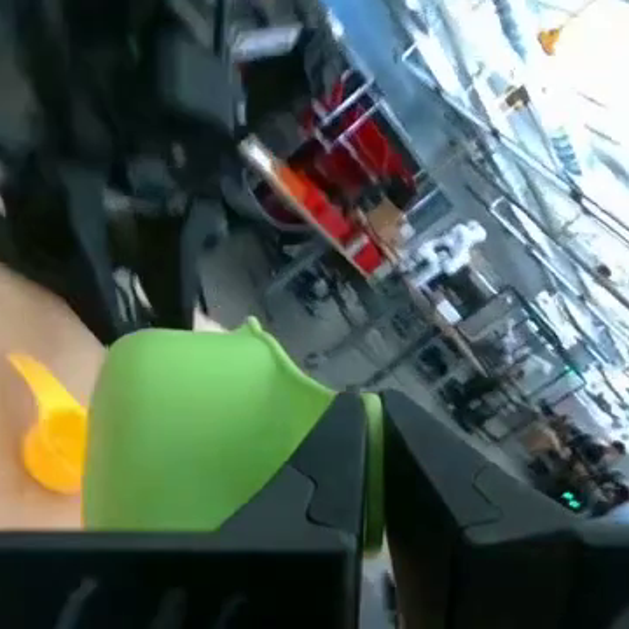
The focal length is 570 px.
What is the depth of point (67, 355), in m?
0.60
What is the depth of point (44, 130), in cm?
24.5
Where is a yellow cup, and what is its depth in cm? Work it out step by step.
Location: (53, 434)
Edge pixels: (45, 365), (60, 494)
Apparent size = sqrt((60 - 45)^2 + (494 - 365)^2) = 130 px
Real size ≈ 11.9 cm
Depth = focal length * real size / apparent size = 570 * 11.9 / 130 = 52.2 cm
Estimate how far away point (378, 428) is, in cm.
9.1
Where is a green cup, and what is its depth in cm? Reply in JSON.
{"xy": [203, 435], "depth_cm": 14.1}
